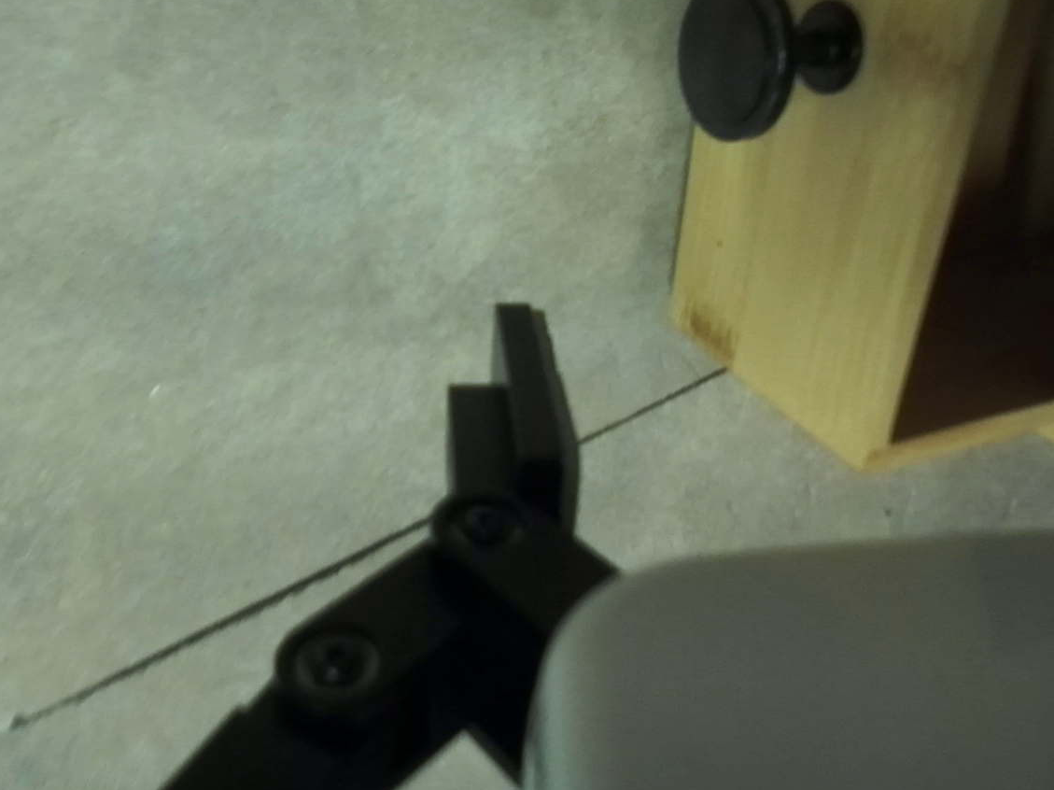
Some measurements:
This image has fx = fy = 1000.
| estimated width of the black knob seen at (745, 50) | 31 millimeters |
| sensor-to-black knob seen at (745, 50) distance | 176 millimeters |
